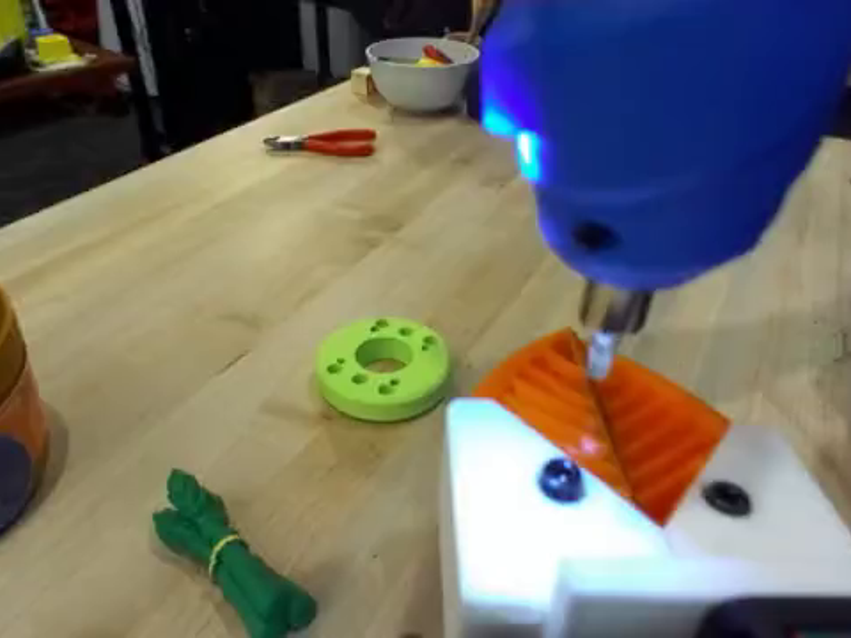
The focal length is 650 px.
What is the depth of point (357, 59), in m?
2.52
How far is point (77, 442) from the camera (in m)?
0.38
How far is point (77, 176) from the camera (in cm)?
290.7
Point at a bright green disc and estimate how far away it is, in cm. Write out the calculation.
Pixel: (376, 344)
Edge pixels: (316, 369), (449, 369)
Size in pixels = 449 - 316 = 133 px
Real size: about 8.5 cm
Distance = focal length * real size / size in pixels = 650 * 8.5 / 133 = 41.5 cm
